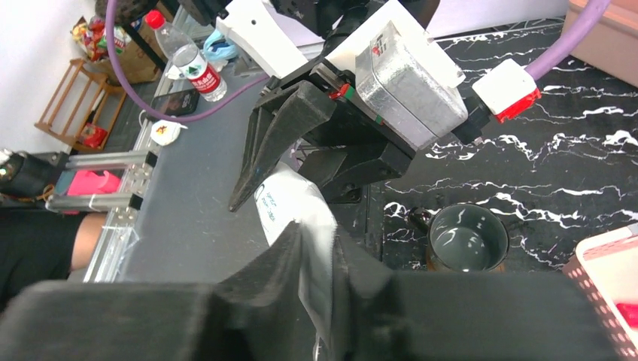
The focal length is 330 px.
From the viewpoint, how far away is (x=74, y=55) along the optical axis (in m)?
2.069

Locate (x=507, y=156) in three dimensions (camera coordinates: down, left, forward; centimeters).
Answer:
(-4.4, -30.8, 53.1)

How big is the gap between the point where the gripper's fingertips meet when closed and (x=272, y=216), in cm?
2.9

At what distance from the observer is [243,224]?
62.2 cm

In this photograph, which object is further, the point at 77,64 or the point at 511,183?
the point at 77,64

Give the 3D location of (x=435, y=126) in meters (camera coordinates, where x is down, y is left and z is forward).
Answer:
(-0.023, -0.046, 0.129)

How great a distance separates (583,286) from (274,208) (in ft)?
1.398

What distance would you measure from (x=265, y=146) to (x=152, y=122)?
746 millimetres

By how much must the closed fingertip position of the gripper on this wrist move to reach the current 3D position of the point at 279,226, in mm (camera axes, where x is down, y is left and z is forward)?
(3, 12, 11)

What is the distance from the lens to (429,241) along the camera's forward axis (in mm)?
402

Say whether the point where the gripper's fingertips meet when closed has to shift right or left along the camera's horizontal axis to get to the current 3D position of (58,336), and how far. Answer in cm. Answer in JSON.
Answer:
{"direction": "left", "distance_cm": 1.6}

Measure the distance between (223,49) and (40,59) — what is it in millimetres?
1817

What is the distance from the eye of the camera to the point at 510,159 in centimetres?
52.7

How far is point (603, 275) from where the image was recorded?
0.423 meters

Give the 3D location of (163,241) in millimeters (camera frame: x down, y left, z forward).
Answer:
(117, 319, 664)

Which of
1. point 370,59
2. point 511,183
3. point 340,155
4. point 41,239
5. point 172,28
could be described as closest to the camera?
point 370,59

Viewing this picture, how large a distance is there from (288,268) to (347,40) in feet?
0.383

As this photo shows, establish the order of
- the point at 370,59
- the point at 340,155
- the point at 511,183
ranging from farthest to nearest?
1. the point at 511,183
2. the point at 340,155
3. the point at 370,59

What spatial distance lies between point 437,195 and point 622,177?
0.843 ft

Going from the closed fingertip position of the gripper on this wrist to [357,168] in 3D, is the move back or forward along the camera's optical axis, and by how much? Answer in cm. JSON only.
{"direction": "forward", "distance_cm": 5.2}

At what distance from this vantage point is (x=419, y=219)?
510 millimetres

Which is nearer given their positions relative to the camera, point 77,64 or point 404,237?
point 404,237

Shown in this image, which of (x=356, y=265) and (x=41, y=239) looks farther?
(x=41, y=239)

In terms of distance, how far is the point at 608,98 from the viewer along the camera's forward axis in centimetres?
52.3

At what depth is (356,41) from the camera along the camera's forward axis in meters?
0.151

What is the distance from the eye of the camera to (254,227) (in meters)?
0.612

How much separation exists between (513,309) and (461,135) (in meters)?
0.120
